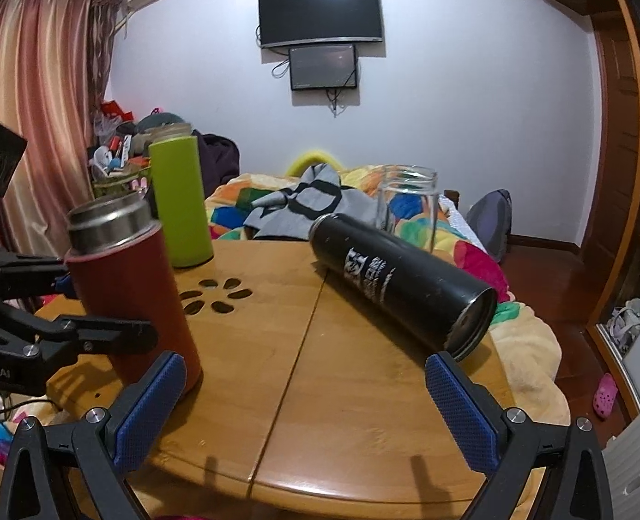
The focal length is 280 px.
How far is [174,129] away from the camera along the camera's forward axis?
0.275m

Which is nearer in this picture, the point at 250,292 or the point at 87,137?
the point at 250,292

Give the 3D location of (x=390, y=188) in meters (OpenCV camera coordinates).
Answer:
(0.072, -0.073, 0.281)

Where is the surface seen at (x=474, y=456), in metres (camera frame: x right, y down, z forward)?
(0.049, 0.059, 0.062)

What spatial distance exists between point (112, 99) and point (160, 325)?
8.549 ft

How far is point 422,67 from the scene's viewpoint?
4.483ft

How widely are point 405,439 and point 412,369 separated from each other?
0.058 m

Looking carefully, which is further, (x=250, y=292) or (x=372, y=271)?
(x=250, y=292)

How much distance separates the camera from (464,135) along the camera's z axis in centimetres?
152.9

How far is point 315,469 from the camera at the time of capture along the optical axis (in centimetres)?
12.0

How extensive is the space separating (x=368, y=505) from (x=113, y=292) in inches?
6.49

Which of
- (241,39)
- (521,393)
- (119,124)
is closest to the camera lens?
(521,393)

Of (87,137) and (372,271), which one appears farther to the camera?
(87,137)

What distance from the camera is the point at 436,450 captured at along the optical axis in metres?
0.126

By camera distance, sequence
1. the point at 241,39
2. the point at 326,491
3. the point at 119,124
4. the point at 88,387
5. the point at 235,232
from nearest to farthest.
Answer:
the point at 326,491 → the point at 88,387 → the point at 235,232 → the point at 241,39 → the point at 119,124

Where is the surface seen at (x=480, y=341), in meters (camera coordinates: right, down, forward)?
(0.126, 0.061, 0.191)

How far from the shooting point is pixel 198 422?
0.465 feet

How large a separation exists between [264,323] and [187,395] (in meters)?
0.093

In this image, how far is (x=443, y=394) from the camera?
0.090m

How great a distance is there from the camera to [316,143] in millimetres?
1718

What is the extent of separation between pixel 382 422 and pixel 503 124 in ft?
6.546

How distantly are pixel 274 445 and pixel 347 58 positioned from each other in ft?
5.871

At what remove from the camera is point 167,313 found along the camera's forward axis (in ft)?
0.463
